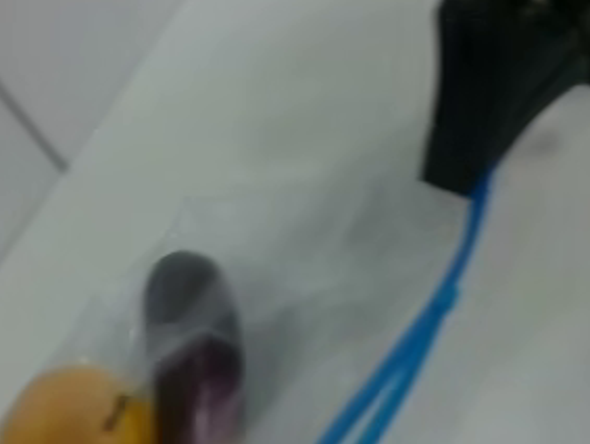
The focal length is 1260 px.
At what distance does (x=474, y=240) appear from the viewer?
566 millimetres

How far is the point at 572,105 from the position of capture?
59.8cm

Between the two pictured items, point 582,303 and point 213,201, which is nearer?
point 582,303

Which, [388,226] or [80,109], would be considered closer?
[388,226]

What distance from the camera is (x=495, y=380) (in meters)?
0.510

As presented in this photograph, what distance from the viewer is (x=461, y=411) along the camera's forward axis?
0.507 m

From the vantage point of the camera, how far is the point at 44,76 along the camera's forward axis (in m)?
0.747

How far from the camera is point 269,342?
1.932ft

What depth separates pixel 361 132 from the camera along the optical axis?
663 millimetres

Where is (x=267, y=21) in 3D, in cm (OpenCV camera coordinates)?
(-1.7, -12.2, 78.4)

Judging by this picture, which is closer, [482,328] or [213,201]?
[482,328]

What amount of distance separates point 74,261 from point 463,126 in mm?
279

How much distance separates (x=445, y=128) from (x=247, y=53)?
26.4cm

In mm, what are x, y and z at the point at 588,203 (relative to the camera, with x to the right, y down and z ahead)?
(127, -8, 552)

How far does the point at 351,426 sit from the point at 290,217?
0.149 meters

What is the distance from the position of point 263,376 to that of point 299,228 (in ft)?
0.303

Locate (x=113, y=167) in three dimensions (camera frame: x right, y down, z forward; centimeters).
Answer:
(-11.0, -3.3, 76.3)

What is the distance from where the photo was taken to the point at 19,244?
74.6cm

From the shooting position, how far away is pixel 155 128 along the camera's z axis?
76.8cm

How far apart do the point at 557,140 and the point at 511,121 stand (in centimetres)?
7.2

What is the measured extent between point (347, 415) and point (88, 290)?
21.4cm
